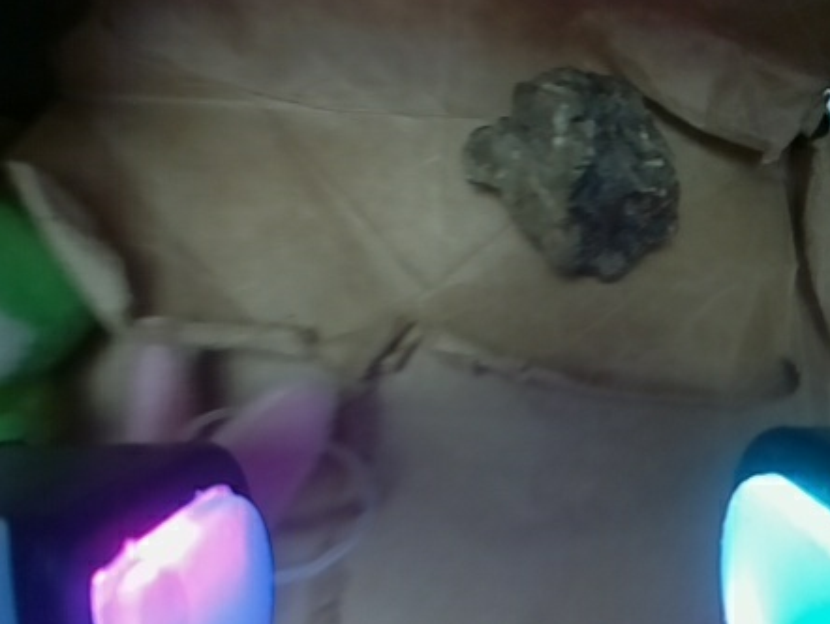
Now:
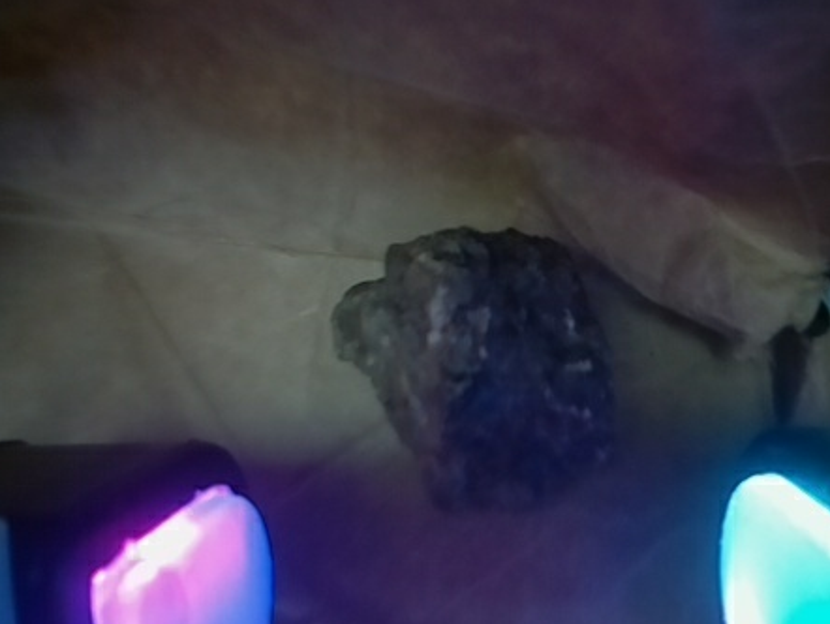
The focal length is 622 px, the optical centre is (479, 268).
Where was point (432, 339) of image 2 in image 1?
[557, 142]
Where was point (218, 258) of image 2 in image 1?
[363, 120]
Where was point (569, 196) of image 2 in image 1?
[627, 54]
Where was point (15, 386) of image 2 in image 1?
[223, 222]
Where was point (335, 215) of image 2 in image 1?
[447, 83]
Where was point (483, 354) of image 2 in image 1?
[591, 152]
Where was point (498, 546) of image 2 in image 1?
[598, 305]
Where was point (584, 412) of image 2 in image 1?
[661, 191]
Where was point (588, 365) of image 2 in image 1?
[660, 162]
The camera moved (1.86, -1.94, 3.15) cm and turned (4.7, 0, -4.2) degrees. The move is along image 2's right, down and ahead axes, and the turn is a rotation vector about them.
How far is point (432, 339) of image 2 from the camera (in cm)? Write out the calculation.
Match in image 1: (557, 142)
Lens distortion: small
Without the rotation = (557, 142) rotated by (-4.7, 0, 4.2) degrees = (563, 200)
Shift in y = 200 - 339 = -139 px
Pixels from centre = 200 - 268 = -68 px
Depth = (focal length * move down - pixels from centre * move ahead) / shift = (622 * (-1.94) - (-68) * 3.15) / (-139) = (-1206.68 - (-214.2)) / (-139) = -992.48 / (-139) = 7.1 cm
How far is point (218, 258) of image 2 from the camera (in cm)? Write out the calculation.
Match in image 1: (363, 120)
Lens distortion: small
Without the rotation = (363, 120) rotated by (-4.7, 0, 4.2) degrees = (374, 165)
Shift in x = 374 - 218 = 156 px
Pixels from centre = 374 - 479 = -105 px
Depth = (focal length * move right - pixels from centre * move ahead) / shift = (622 * 1.86 - (-105) * 3.15) / 156 = (1156.92 - (-330.75)) / 156 = 1487.67 / 156 = 9.5 cm
